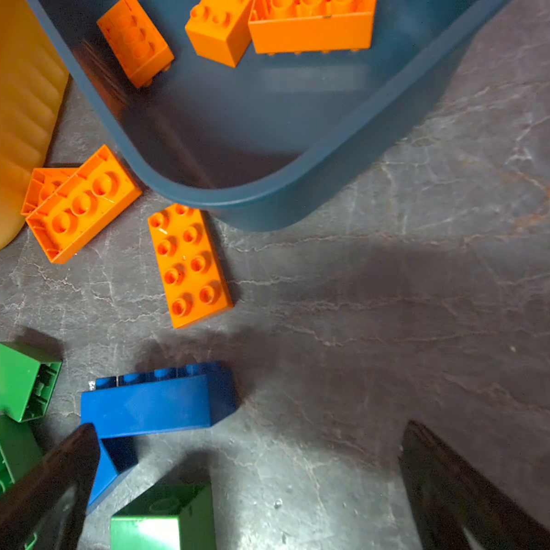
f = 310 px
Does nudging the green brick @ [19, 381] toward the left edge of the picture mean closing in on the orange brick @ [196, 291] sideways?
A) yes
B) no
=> B
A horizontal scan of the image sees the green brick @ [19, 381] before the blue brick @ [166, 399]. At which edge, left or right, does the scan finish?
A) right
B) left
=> A
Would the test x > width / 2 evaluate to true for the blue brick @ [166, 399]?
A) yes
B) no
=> B
